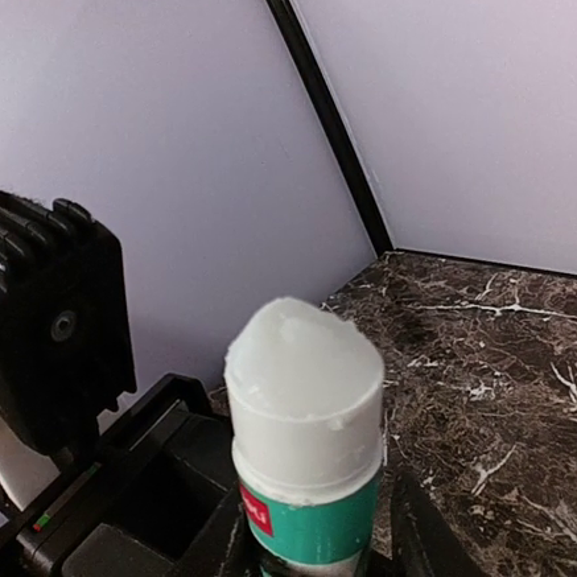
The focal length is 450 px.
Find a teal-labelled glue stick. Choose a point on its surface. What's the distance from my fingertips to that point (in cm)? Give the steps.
Where the fingertips would meet: pixel (324, 490), depth ≈ 9.4 cm
Teal-labelled glue stick: pixel (304, 375), depth ≈ 5.4 cm
Ahead = object depth - fingertip depth = 5.4 - 9.4 = -4.0 cm
Right of the fingertips ≈ -0.3 cm
Down from the fingertips ≈ -3.8 cm
Distance = √(ahead² + right² + down²) = √((-4.0)² + (-0.3)² + (-3.8)²) = 5.5 cm
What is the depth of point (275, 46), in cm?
79.4
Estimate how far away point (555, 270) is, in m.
0.65
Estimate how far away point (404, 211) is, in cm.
88.5
